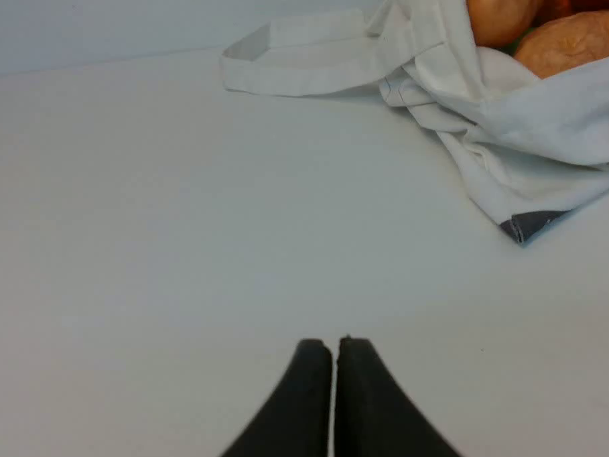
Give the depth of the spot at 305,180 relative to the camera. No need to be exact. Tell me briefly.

It's 39 centimeters away.

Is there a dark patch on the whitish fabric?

Yes, there is a small dark patch at the fabric's lower end.

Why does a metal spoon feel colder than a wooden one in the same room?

Metal conducts heat away from your hand faster than wood does, so it feels colder even at the same temperature.

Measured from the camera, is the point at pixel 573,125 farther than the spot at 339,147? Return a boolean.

false

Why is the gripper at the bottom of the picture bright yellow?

It's actually black.

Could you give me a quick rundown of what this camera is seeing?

The view is mostly a smooth, pale, nearly empty surface, with dark gripper tips poking in at the bottom. Toward the upper right there is a crumpled piece of whitish fabric with a strap-like loop, and some rounded orange-brown items sit beside it at the corner.

